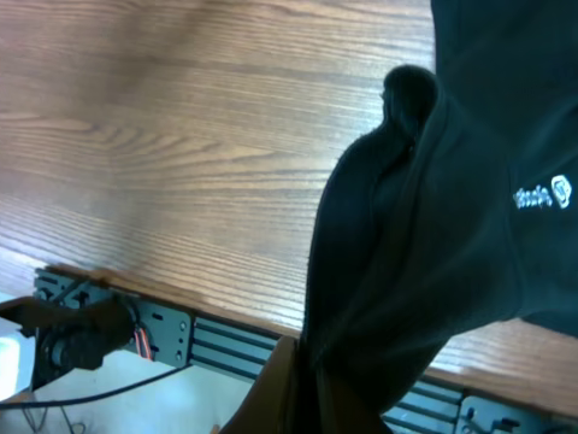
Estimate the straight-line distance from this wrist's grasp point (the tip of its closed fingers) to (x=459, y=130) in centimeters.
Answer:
30.2

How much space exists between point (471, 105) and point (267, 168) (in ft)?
0.72

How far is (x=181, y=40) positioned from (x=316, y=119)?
0.642 ft

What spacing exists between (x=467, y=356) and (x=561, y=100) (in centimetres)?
25.7

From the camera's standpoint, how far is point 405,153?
0.34m

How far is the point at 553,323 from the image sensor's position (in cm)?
35.1

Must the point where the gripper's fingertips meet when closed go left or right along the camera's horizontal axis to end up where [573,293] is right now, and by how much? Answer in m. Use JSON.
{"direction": "right", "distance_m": 0.240}

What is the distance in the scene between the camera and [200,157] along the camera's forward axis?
1.557 ft

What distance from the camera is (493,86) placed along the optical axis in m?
0.34

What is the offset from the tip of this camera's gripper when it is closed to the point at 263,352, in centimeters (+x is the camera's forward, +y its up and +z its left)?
(35.7, -12.2, 3.3)

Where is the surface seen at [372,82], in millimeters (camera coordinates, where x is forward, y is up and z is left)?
(402, 140, -87)

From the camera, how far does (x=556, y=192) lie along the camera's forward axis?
318 mm

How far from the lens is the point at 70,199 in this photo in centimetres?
54.4

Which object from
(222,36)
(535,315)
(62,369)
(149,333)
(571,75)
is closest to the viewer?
(571,75)

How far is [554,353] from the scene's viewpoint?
366 millimetres

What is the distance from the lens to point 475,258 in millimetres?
327

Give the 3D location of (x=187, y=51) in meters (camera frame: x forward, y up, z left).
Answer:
(0.469, 0.198, 0.121)

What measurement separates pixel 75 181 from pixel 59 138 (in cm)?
6.4

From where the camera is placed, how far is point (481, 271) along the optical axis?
32.7 centimetres

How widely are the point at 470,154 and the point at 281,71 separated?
22.2 cm

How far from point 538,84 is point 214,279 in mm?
393

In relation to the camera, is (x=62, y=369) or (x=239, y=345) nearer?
(x=62, y=369)

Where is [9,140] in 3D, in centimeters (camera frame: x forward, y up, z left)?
(57.3, 11.0, 40.1)

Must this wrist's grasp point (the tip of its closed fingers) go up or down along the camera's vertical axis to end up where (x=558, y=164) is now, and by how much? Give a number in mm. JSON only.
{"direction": "up", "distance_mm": 79}

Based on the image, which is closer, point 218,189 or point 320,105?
point 320,105

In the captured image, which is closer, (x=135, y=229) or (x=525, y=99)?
(x=525, y=99)

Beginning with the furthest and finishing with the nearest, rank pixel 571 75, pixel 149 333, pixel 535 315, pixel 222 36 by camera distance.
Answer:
pixel 149 333 > pixel 222 36 > pixel 535 315 > pixel 571 75
